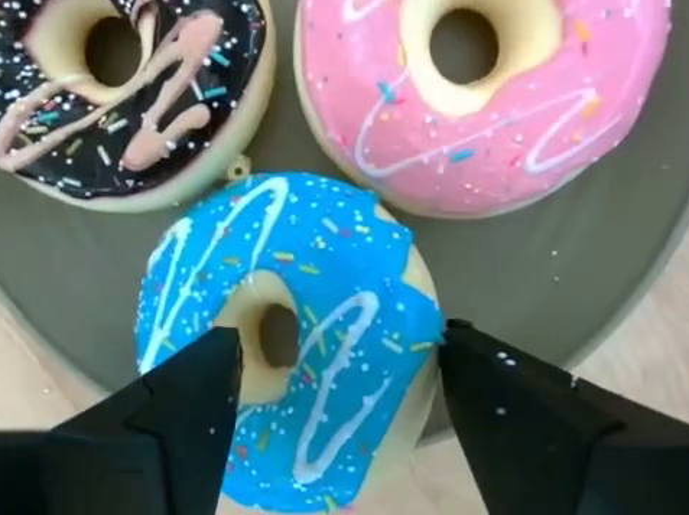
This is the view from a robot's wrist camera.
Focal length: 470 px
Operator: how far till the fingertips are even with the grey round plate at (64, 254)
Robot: Approximately 1.7 in
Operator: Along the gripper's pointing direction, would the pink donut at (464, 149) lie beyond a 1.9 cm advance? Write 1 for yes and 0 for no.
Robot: 0
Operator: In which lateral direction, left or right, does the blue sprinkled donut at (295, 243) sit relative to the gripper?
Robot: Left
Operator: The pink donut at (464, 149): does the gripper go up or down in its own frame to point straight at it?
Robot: Up
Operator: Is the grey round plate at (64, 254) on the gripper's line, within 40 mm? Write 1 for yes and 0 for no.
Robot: 0
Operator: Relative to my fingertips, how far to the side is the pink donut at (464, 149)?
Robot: Right by 1.0 in
